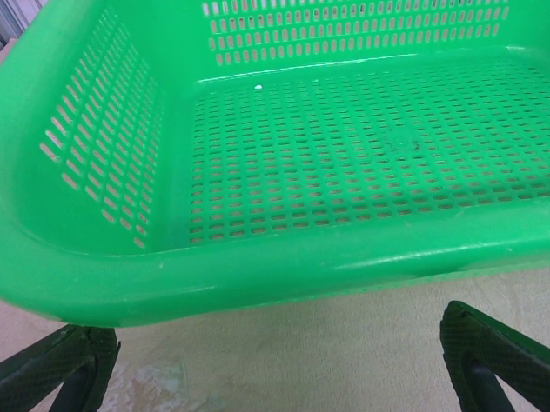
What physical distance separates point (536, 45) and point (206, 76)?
0.890ft

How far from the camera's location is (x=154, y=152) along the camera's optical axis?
20.5cm

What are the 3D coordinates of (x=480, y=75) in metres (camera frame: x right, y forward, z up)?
(0.163, 0.266, 0.104)

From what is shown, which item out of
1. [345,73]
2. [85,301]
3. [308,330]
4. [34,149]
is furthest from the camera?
[345,73]

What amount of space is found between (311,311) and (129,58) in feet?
0.58

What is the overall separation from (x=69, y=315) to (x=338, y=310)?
4.66 inches

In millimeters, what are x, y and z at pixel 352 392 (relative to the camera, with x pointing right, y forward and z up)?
(32, 140, -77)

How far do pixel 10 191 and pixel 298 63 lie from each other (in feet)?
0.77

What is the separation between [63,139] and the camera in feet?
0.43

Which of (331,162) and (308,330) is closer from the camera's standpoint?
(308,330)

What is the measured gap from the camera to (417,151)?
218 millimetres

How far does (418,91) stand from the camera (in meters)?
0.26

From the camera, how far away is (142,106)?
0.676ft

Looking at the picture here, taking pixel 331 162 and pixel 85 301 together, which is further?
pixel 331 162

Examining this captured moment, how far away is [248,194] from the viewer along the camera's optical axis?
0.667ft

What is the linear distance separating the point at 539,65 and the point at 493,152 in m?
0.12

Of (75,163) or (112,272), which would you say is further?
(75,163)

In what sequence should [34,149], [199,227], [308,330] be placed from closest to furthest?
[34,149]
[308,330]
[199,227]

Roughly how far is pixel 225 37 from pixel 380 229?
0.23 m

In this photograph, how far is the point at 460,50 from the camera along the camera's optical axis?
28.4 cm

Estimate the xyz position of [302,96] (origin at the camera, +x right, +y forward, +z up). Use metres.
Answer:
(0.021, 0.260, 0.085)

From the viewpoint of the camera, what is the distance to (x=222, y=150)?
0.747ft

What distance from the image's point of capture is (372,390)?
0.14 meters
